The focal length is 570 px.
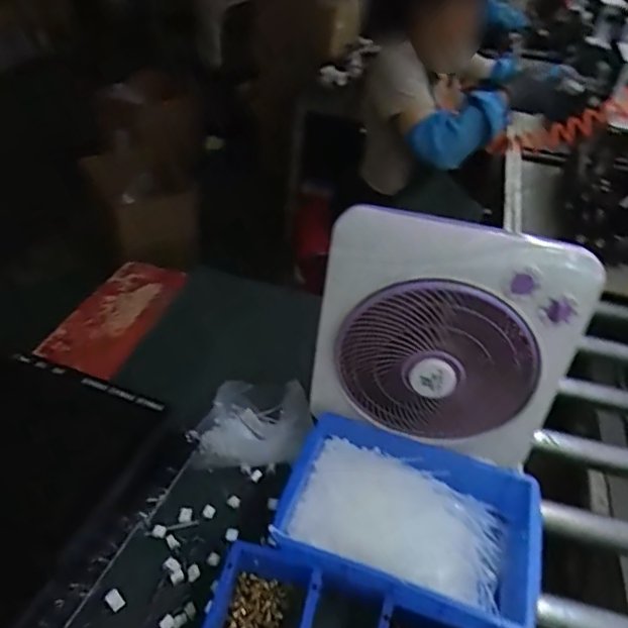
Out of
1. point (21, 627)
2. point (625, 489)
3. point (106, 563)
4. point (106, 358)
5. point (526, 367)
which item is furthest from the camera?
point (625, 489)

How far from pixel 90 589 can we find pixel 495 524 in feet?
1.648

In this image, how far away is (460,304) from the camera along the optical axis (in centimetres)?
70.3

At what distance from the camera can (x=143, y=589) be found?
0.664 m

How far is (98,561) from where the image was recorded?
2.140 ft

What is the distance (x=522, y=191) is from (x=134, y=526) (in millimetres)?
1509

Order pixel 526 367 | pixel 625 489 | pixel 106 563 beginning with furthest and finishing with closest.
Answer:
pixel 625 489
pixel 526 367
pixel 106 563

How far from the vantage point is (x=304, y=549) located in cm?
64.2

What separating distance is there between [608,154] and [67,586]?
5.044 feet

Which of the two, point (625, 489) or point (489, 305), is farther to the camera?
point (625, 489)

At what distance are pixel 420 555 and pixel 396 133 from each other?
3.434ft

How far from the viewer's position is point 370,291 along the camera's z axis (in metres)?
0.743

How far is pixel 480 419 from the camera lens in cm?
80.0

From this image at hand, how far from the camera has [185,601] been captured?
653mm

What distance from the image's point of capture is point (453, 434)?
0.825m

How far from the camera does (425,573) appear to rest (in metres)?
0.677

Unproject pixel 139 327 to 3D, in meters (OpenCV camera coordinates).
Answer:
(-0.312, 0.024, 1.025)

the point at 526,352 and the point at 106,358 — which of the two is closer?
the point at 526,352

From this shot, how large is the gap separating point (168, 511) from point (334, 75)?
6.559ft

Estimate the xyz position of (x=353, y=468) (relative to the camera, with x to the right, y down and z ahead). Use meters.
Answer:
(0.053, 0.207, 0.765)

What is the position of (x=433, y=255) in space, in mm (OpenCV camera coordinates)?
(148, -72, 707)

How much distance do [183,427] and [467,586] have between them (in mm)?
427

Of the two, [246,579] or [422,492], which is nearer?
[246,579]
